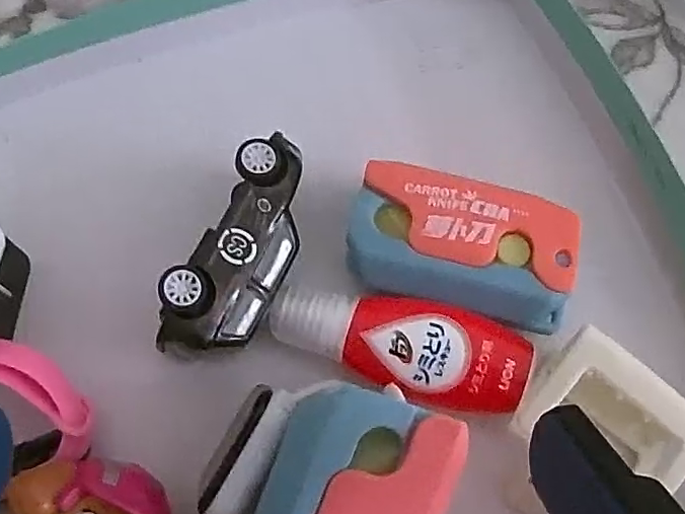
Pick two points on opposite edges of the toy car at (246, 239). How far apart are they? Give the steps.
True size ≈ 6.5 cm
Opposite edges: (181, 349), (299, 153)
Size in the image = √((299 − 181)² + (349 − 153)²) = 229 px
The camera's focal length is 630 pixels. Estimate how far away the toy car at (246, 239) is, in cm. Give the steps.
Depth = focal length × true size / size in the image = 630 × 6.5 / 229 = 17.9 cm
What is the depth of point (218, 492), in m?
0.14
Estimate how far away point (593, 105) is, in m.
0.20
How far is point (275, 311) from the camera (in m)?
0.18
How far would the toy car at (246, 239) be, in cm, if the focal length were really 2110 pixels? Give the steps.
Depth = focal length × true size / size in the image = 2110 × 6.5 / 229 = 59.9 cm
